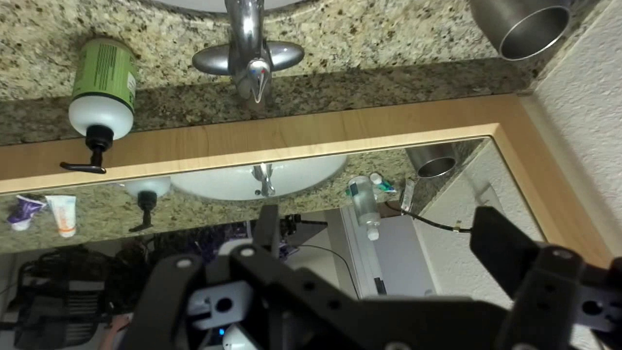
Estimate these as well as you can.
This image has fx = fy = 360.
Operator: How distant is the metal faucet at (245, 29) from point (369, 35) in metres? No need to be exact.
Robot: 0.21 m or so.
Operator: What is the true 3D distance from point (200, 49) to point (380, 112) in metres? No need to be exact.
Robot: Around 0.28 m, point to point.
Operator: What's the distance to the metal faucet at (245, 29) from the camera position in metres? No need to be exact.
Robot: Approximately 0.41 m.
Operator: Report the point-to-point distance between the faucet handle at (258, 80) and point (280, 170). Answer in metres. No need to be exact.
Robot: Around 0.38 m.
